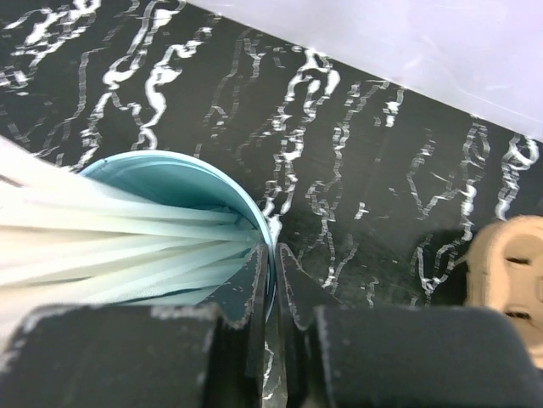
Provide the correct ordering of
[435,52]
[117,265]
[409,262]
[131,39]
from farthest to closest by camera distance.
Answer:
1. [131,39]
2. [409,262]
3. [435,52]
4. [117,265]

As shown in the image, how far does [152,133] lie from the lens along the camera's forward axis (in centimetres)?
30.6

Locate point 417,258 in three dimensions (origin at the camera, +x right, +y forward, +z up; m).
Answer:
(0.129, 0.300, -0.046)

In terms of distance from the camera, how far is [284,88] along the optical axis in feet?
1.043

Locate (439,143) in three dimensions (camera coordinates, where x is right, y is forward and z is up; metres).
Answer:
(0.157, 0.317, 0.062)

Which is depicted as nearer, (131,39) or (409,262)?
(409,262)

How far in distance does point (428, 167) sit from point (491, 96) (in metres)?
0.078

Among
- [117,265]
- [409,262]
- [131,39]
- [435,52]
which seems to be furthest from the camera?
[131,39]

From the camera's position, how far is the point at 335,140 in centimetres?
31.3

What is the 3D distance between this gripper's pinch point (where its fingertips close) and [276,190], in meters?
0.158

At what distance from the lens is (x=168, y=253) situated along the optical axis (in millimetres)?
157

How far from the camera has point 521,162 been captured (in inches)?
12.49

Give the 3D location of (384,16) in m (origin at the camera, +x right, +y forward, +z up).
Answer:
(0.084, 0.252, 0.146)

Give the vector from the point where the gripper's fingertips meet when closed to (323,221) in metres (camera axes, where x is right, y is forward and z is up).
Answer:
(0.046, 0.152, 0.007)

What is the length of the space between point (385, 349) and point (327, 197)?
0.905 feet

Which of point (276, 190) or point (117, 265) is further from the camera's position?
point (276, 190)

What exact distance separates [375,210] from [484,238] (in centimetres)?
8.8

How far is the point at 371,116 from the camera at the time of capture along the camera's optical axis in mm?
318

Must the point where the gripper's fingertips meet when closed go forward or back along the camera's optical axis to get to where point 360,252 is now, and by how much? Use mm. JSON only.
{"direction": "forward", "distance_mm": 149}

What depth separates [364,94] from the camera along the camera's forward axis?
32.0 centimetres

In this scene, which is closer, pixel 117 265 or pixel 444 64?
pixel 117 265

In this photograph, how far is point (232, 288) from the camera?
0.307 ft

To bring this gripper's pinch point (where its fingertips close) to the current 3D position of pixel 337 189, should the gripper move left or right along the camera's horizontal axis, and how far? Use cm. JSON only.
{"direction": "right", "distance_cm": 5.9}

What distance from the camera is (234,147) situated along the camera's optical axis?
308mm

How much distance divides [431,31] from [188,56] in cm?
21.4

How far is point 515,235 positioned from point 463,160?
10.1 centimetres

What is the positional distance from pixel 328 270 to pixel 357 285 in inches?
1.12
